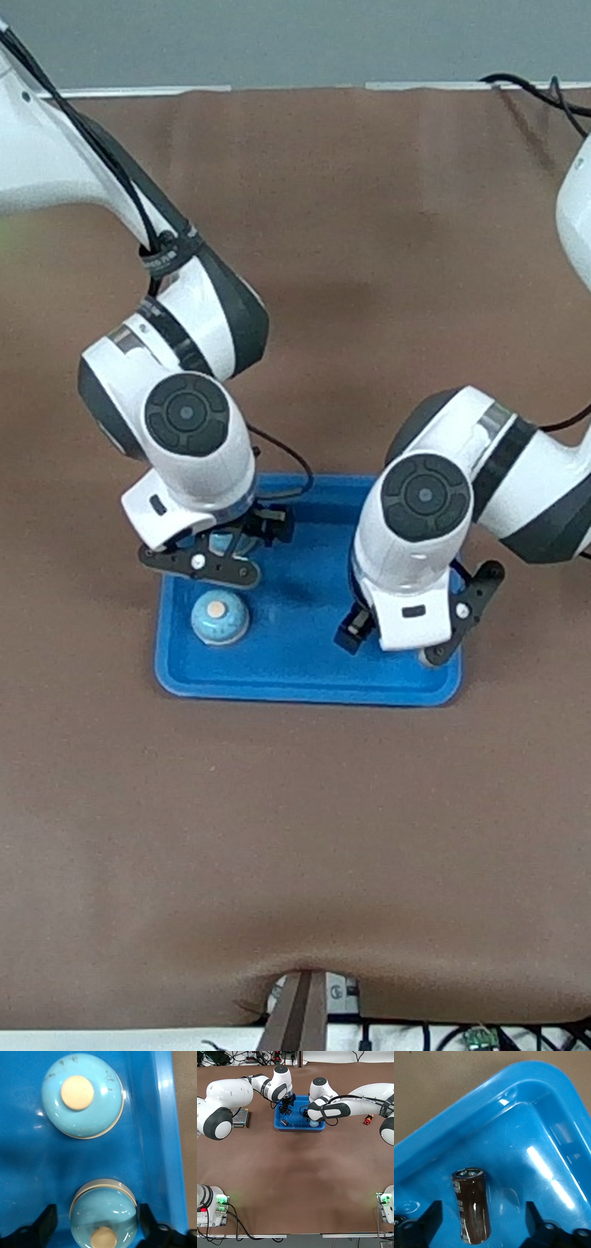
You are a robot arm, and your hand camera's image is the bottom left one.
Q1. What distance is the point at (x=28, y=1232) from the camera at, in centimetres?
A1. 10.8 centimetres or so.

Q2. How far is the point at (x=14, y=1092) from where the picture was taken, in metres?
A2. Looks like 0.141 metres.

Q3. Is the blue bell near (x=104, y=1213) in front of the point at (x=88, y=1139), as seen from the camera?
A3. yes

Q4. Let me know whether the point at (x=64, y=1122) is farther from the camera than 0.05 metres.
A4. yes

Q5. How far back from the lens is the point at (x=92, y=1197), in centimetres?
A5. About 12.9 centimetres.

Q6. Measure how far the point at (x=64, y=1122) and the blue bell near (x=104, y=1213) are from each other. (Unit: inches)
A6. About 2.9 inches apart.

